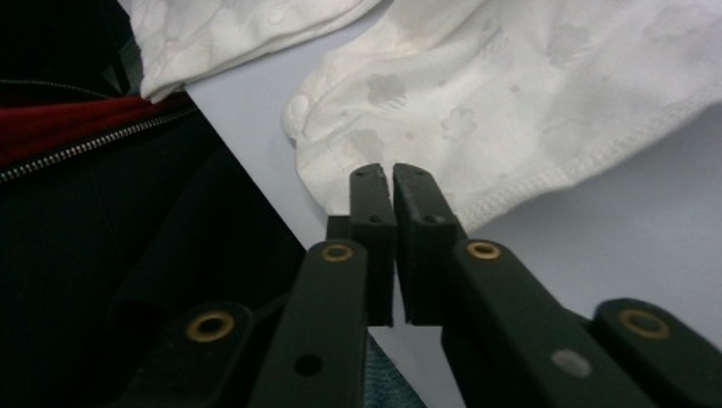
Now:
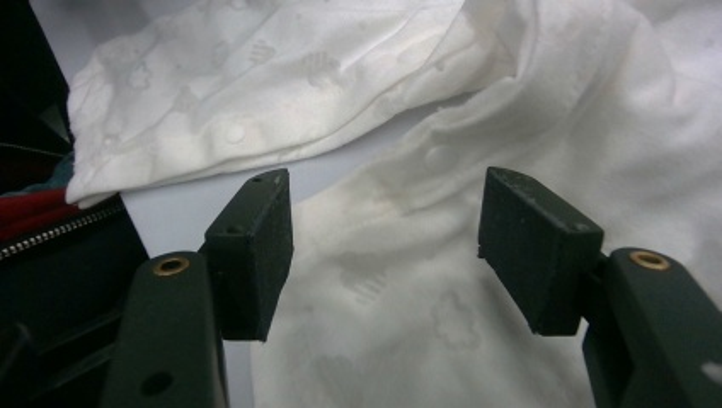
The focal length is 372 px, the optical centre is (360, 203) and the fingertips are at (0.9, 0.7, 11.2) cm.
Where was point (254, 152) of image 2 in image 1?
[294, 29]
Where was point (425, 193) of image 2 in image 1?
[438, 27]
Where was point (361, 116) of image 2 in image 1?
out of view
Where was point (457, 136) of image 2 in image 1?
out of view
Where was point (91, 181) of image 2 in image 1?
[160, 75]
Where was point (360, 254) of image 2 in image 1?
[383, 75]
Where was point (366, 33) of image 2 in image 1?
out of view
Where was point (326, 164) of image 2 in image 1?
[354, 30]
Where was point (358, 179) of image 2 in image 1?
[382, 26]
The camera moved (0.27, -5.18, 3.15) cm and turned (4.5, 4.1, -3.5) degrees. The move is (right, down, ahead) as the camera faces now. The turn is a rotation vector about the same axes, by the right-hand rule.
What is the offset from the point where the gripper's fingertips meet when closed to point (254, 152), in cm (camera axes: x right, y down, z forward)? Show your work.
In image 1: (294, 29)
Lens distortion: small
Without the rotation = (294, 29) rotated by (-4.5, -4.1, 3.5) degrees = (279, 57)
Parallax in y = 57 - 152 = -95 px
Pixels from centre = 57 - 203 = -146 px
Depth = (focal length · move down - pixels from centre · move ahead) / parallax = (372 · (-5.18) - (-146) · 3.15) / (-95) = (-1926.96 - (-459.9)) / (-95) = -1467.06 / (-95) = 15.4 cm
Right of the camera = (x - centre x) · depth / focal length = (254 - 360) · 15.4 / 372 = -4.4 cm
Down from the camera = (y - centre y) · depth / focal length = (152 - 203) · 15.4 / 372 = -2.1 cm
From the fingertips = (right, down, depth) - fingertips = (-4.4, -2.1, 15.4) - (0.9, 0.7, 11.2) = (-5.3, -2.8, 4.2) cm
Is that point where the fingertips would close? no
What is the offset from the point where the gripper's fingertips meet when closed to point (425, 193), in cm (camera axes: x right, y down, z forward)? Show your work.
In image 1: (438, 27)
Lens distortion: small
Without the rotation = (438, 27) rotated by (-4.5, -4.1, 3.5) degrees = (418, 68)
Parallax in y = 68 - 193 = -125 px
Pixels from centre = 68 - 203 = -135 px
Depth = (focal length · move down - pixels from centre · move ahead) / parallax = (372 · (-5.18) - (-135) · 3.15) / (-125) = (-1926.96 - (-425.25)) / (-125) = -1501.71 / (-125) = 12.0 cm
Right of the camera = (x - centre x) · depth / focal length = (425 - 360) · 12.0 / 372 = 2.1 cm
Down from the camera = (y - centre y) · depth / focal length = (193 - 203) · 12.0 / 372 = -0.3 cm
From the fingertips = (right, down, depth) - fingertips = (2.1, -0.3, 12.0) - (0.9, 0.7, 11.2) = (1.2, -1.0, 0.8) cm
Is that point where the fingertips would close? maybe
